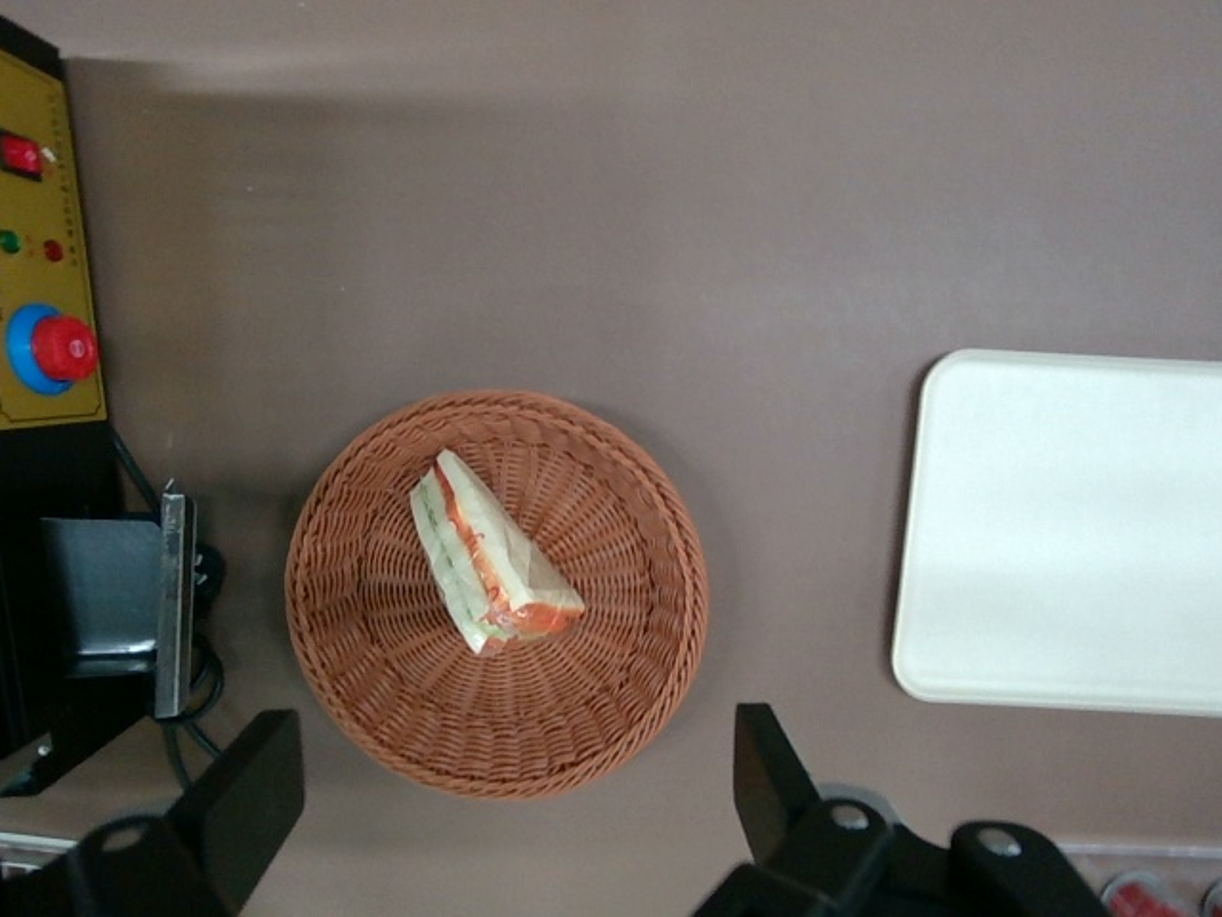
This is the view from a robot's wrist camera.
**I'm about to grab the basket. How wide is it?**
0.291 metres.

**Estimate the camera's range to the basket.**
0.558 metres.

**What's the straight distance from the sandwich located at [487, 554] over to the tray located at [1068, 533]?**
0.432 metres.

